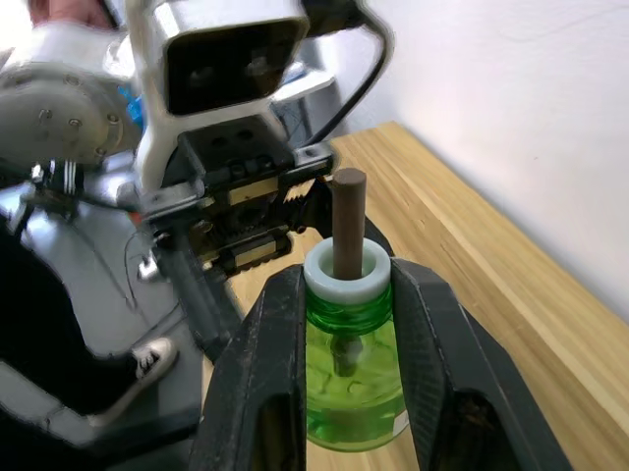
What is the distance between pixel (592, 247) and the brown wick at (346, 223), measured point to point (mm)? 275 mm
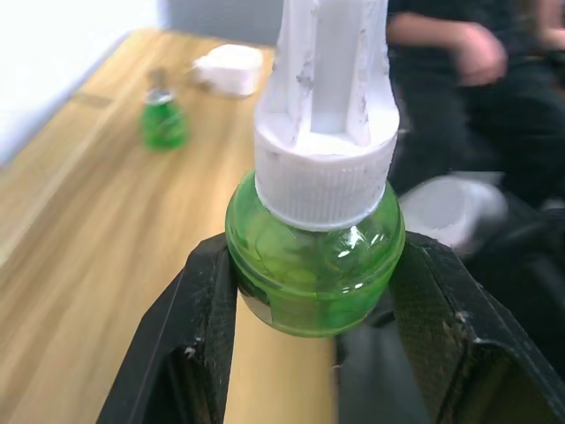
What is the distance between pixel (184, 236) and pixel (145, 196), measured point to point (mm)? 55 mm
